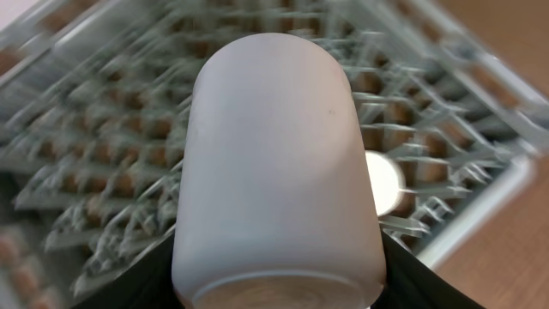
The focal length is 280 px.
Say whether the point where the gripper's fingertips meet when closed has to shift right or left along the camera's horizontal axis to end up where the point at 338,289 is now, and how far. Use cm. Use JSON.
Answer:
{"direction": "right", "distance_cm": 1.8}

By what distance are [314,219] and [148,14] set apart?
15.43 inches

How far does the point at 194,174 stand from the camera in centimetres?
8.3

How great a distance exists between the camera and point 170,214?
13.15 inches

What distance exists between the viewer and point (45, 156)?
0.359m

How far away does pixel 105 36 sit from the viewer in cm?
35.4

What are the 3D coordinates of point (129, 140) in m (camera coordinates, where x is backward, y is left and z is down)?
(-0.358, 0.185, -0.017)

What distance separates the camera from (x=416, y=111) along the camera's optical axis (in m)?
0.325

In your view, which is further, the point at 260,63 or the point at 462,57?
the point at 462,57

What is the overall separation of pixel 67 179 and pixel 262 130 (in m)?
0.379

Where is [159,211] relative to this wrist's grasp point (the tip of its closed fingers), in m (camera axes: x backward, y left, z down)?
(-0.240, 0.136, 0.036)

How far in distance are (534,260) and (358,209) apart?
383mm

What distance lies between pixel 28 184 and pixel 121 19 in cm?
24.2

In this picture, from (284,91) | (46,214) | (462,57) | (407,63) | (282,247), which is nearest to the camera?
(282,247)

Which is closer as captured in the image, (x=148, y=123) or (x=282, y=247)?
(x=282, y=247)

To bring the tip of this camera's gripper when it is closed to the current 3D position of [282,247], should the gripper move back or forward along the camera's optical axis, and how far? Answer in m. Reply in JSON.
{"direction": "back", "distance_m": 0.030}

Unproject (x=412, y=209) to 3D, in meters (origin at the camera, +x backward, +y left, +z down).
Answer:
(-0.316, -0.160, 0.064)

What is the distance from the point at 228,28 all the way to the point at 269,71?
1.040ft

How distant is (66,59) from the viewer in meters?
0.354

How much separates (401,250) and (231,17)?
0.365m

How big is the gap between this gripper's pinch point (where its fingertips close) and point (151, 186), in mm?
289

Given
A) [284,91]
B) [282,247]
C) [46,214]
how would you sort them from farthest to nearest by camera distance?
[46,214] → [284,91] → [282,247]

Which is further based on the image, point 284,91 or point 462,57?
point 462,57

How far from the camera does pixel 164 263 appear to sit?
84mm

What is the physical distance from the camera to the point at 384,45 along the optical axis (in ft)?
1.043

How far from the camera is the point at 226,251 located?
6.6 centimetres

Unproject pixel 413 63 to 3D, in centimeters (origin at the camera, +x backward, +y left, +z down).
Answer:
(-31.1, -16.0, -10.1)
